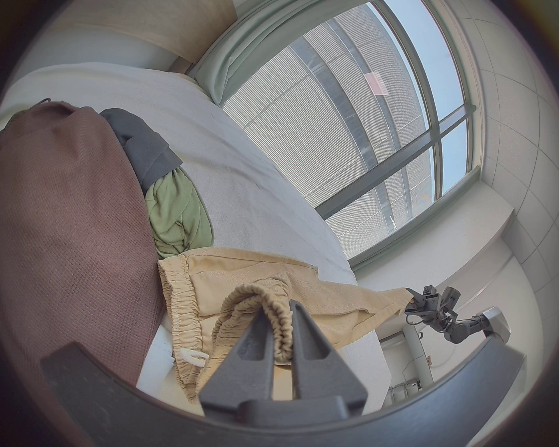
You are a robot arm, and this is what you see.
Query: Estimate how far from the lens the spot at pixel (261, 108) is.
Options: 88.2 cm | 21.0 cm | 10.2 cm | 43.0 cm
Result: 88.2 cm
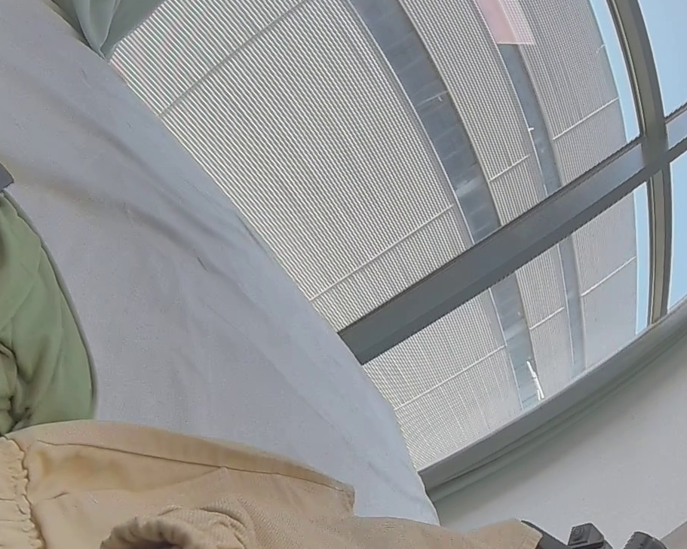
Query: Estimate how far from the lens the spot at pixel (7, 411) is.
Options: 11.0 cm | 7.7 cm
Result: 11.0 cm
